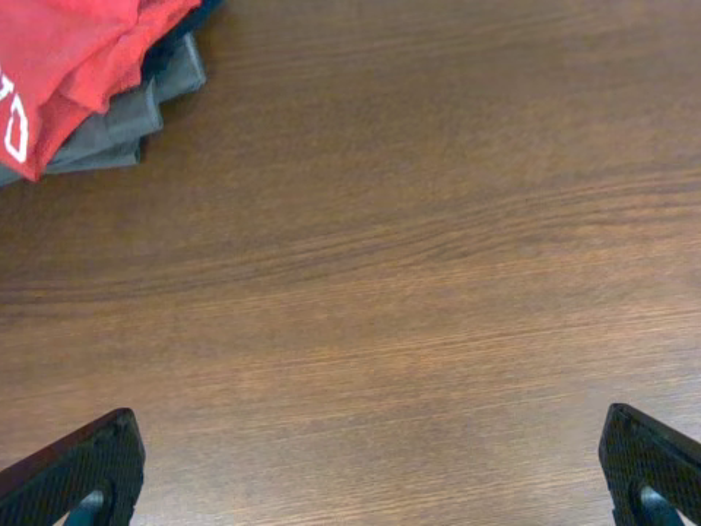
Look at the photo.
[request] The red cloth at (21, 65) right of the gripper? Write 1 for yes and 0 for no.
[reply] 0
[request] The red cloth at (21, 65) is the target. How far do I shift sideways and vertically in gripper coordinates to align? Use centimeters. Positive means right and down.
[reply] (-24.2, -5.3)
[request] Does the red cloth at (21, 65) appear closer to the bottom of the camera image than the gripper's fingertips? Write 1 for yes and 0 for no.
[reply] 0
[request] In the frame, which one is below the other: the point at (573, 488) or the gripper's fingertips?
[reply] the point at (573, 488)
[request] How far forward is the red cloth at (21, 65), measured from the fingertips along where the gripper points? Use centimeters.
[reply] 27.6
